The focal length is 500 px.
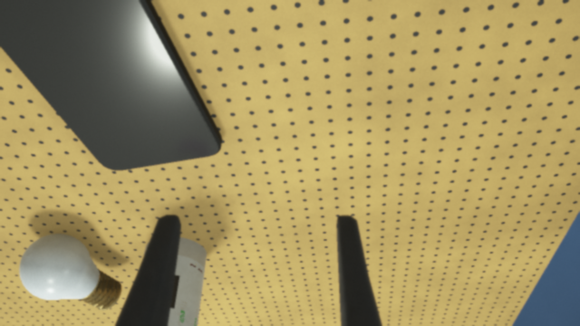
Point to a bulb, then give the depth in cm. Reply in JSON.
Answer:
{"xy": [66, 273], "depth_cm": 34.3}

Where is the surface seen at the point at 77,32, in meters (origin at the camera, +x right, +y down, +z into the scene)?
(-0.095, -0.059, 0.222)

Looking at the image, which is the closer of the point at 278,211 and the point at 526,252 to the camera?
the point at 278,211

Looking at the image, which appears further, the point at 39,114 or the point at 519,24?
the point at 39,114

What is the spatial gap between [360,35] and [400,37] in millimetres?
19

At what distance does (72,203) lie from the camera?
1.116 feet

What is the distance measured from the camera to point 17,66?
0.781 feet

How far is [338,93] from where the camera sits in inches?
10.25

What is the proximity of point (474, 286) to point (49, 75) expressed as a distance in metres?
0.370

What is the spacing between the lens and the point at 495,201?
334mm

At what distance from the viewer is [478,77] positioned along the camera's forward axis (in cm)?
25.1

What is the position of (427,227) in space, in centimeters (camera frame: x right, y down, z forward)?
(10.0, 4.7, 36.0)

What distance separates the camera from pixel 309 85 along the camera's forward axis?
0.256 meters

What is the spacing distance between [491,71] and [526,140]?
0.062m

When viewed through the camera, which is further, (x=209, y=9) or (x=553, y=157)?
(x=553, y=157)

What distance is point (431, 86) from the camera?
0.256 m

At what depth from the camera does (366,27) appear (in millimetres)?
229

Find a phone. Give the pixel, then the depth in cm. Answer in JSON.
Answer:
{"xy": [111, 79], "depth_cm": 24.3}

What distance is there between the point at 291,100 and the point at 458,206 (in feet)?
0.491
